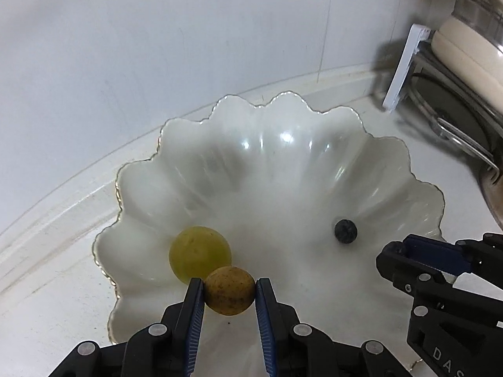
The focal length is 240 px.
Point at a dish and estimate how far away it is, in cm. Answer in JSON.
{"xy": [272, 174], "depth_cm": 23.6}
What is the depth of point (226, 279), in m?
0.115
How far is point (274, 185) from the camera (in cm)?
23.4
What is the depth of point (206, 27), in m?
0.148
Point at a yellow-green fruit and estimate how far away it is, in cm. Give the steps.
Pixel: (200, 250)
Edges: (171, 267), (224, 238)
Apparent size = √((224 - 171)² + (267 - 238)²) = 60 px
Real size ≈ 4.4 cm
Depth = focal length · real size / apparent size = 240 · 4.4 / 60 = 17.6 cm
